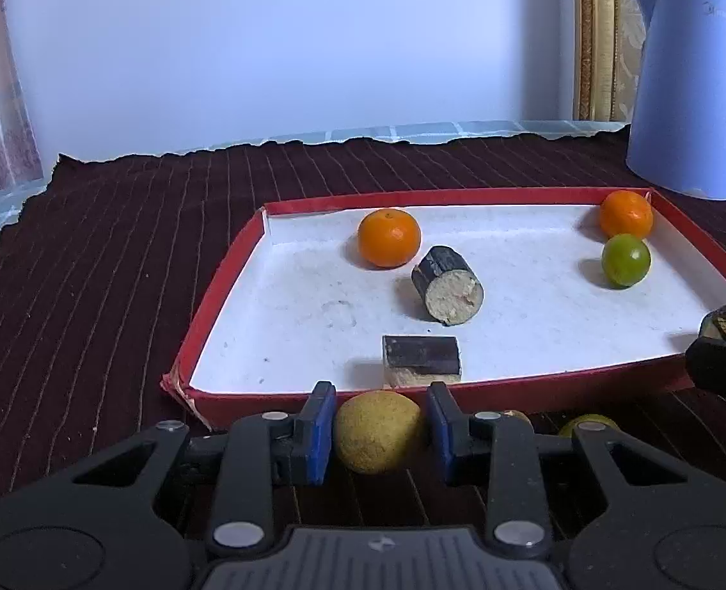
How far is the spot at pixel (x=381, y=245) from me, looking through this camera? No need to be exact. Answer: 30 centimeters
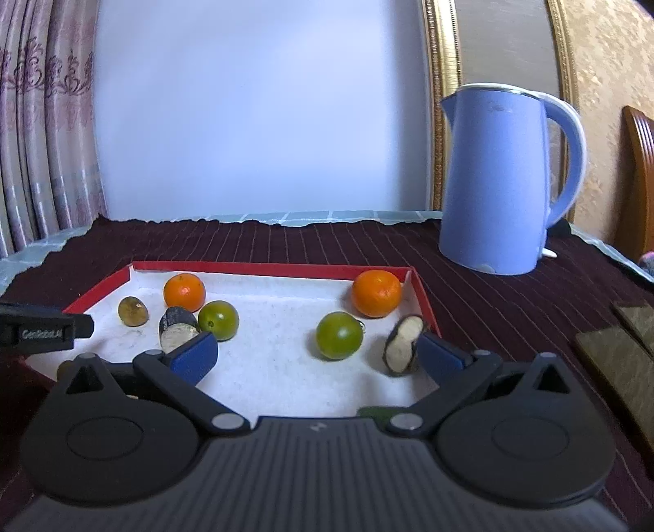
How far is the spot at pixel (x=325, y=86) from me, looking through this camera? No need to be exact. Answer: 71 centimeters
